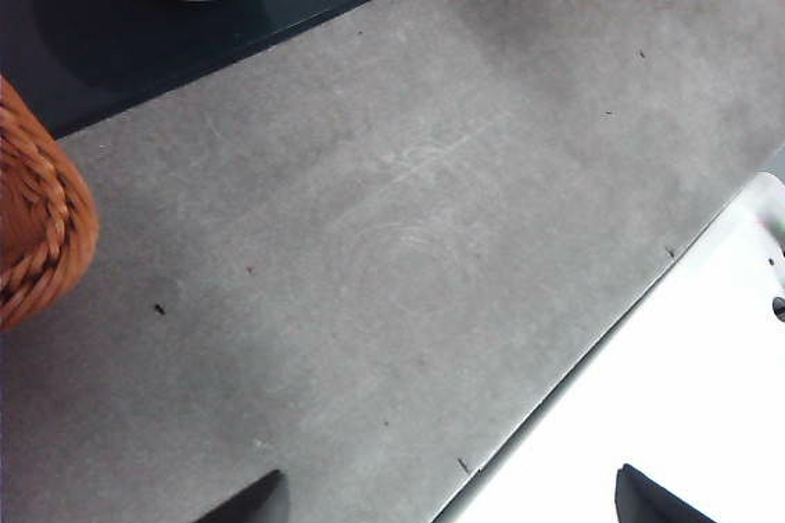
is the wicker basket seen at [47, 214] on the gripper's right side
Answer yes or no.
No.
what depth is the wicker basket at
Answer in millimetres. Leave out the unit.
208
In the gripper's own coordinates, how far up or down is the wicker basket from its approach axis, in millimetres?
35 up
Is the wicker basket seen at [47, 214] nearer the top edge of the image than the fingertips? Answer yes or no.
Yes.
